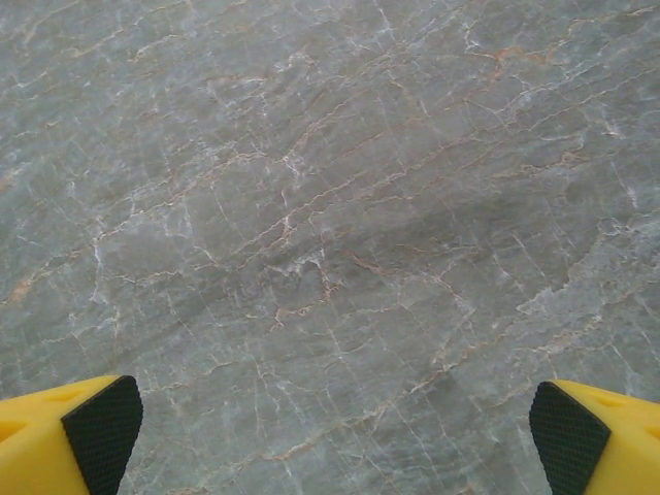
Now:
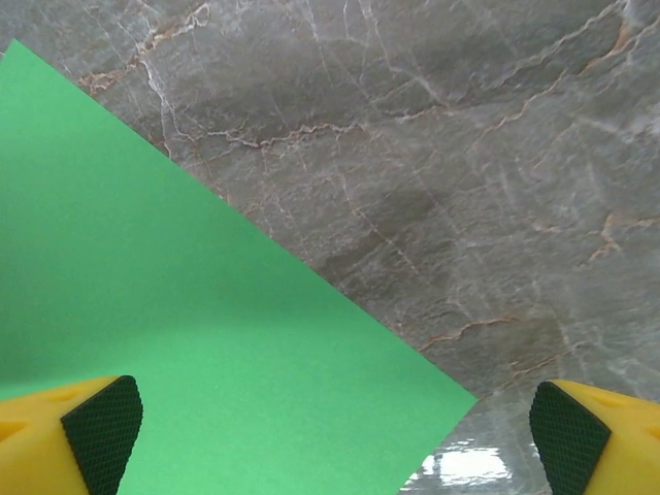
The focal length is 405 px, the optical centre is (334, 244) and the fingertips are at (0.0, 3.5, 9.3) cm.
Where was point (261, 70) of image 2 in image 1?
[142, 249]
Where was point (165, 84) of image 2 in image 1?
[101, 255]
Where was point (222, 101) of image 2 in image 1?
[124, 262]
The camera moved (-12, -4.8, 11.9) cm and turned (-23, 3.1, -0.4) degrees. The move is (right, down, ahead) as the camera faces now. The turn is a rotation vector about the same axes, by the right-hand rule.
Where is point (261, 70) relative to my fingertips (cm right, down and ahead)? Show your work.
Match in image 1: (142, 249)
Lens distortion: small
Without the rotation = (142, 249) rotated by (23, -3.1, 0.4) degrees = (97, 74)
Disparity in x = 97 − 261 = -164 px
Pixels from centre = 97 − 334 = -237 px
Depth = (focal length × move right − pixels from centre × move ahead) ÷ disparity = (405 × (-12) − (-237) × 11.9) ÷ (-164) = (-4860 − (-2820.3)) ÷ (-164) = -2039.7 ÷ (-164) = 12.4 cm
Right of the camera = (x − centre x) × depth ÷ focal length = (261 − 334) × 12.4 ÷ 405 = -2.2 cm
Down from the camera = (y − centre y) × depth ÷ focal length = (70 − 244) × 12.4 ÷ 405 = -5.3 cm
From the fingertips = (right, down, depth) − fingertips = (-2.2, -5.3, 12.4) − (0.0, 3.5, 9.3) = (-2.2, -8.8, 3.1) cm
Would closing now pinch that exact spot? no
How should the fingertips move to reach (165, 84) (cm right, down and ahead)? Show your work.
Match in image 1: (101, 255)
Lens distortion: small
Without the rotation = (101, 255) rotated by (23, -3.1, 0.4) degrees = (52, 80)
Disparity in x = 52 − 165 = -113 px
Pixels from centre = 52 − 334 = -282 px
Depth = (focal length × move right − pixels from centre × move ahead) ÷ disparity = (405 × (-12) − (-282) × 11.9) ÷ (-113) = (-4860 − (-3355.8)) ÷ (-113) = -1504.2 ÷ (-113) = 13.3 cm
Right of the camera = (x − centre x) × depth ÷ focal length = (165 − 334) × 13.3 ÷ 405 = -5.5 cm
Down from the camera = (y − centre y) × depth ÷ focal length = (84 − 244) × 13.3 ÷ 405 = -5.3 cm
From the fingertips = (right, down, depth) − fingertips = (-5.5, -5.3, 13.3) − (0.0, 3.5, 9.3) = (-5.5, -8.8, 4.0) cm
Would closing now pinch that exact spot? no
